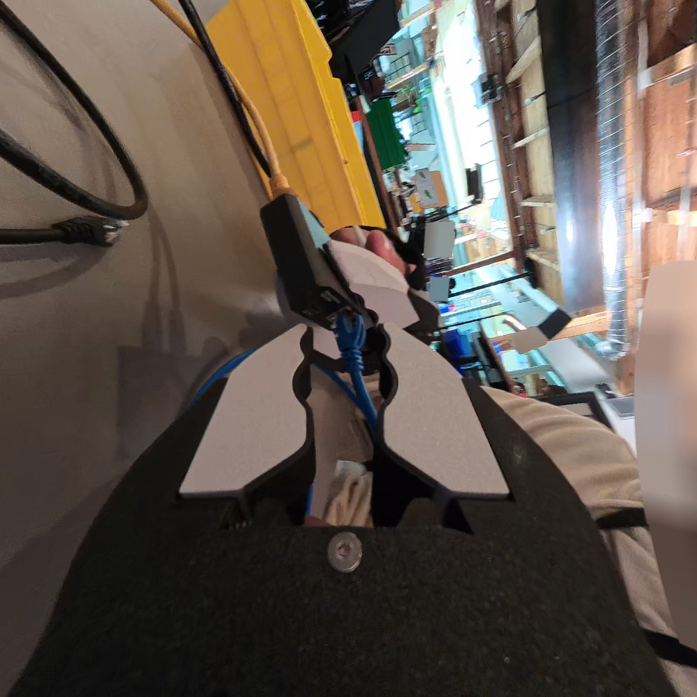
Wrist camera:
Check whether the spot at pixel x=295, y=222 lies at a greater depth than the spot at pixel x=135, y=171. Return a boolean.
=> False
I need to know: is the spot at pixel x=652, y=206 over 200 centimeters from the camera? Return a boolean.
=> True
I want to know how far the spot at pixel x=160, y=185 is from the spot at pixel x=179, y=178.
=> 2.5 centimeters
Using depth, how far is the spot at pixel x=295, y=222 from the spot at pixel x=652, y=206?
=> 483.7 centimeters
